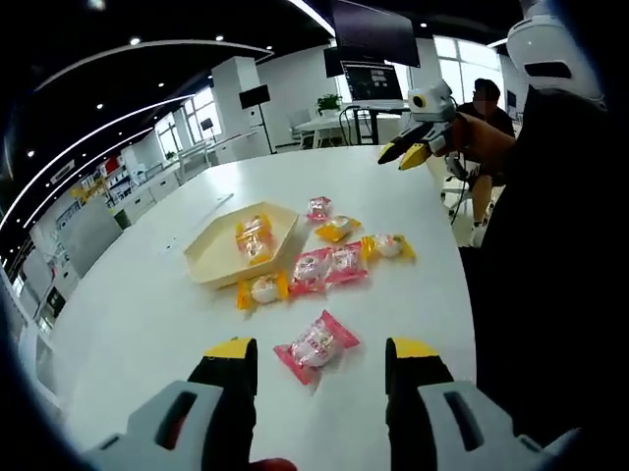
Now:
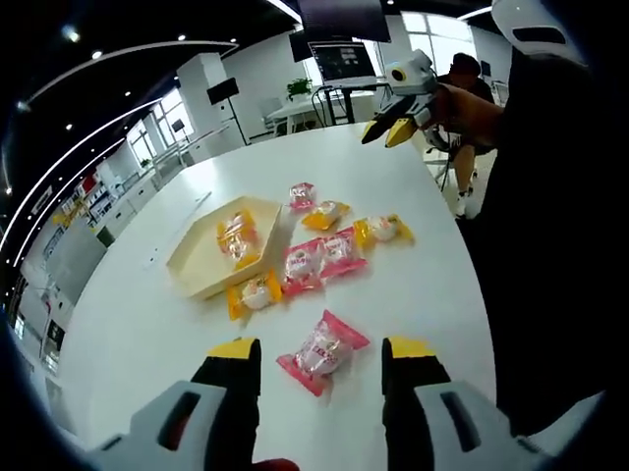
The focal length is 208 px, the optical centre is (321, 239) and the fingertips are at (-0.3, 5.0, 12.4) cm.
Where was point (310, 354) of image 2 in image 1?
[304, 345]
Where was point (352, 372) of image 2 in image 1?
[341, 367]
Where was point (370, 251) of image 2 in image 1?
[373, 265]
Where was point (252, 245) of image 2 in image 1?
[267, 246]
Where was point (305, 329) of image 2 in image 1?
[303, 324]
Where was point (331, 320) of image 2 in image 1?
[329, 320]
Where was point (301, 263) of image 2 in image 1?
[309, 268]
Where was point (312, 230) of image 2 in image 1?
[323, 240]
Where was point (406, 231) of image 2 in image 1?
[409, 250]
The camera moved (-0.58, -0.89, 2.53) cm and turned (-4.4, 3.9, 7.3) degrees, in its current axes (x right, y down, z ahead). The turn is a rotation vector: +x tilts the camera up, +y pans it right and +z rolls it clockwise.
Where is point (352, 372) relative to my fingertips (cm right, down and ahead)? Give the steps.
Same point in image 1: (341, 367)
Lens distortion: noticeable, but triangulation still works here
Corrected for the turn = (341, 367) rotated by (4.4, -3.9, -7.3) degrees = (341, 343)
Parallax in y = 343 - 372 = -29 px
Pixels from centre = 343 - 239 = 104 px
Depth = (focal length * move down - pixels from centre * move ahead) / parallax = (208 * (-0.89) - 104 * 2.53) / (-29) = (-185.12 - 263.12) / (-29) = -448.24 / (-29) = 15.5 cm
Right of the camera ≈ 2.8 cm
Down from the camera ≈ 11.8 cm
Offset = (right, down, depth) - fingertips = (2.8, 11.8, 15.5) - (-0.3, 5.0, 12.4) = (3.1, 6.8, 3.1) cm
Between the fingers? no
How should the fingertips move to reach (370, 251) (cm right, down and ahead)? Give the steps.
Same point in image 1: (373, 265)
Lens distortion: too large to triangulate
Depth ≈ 24.5 cm
Right of the camera ≈ 5.9 cm
Down from the camera ≈ 1.5 cm
Offset = (right, down, depth) - fingertips = (5.9, 1.5, 24.5) - (-0.3, 5.0, 12.4) = (6.2, -3.5, 12.1) cm
Between the fingers? no
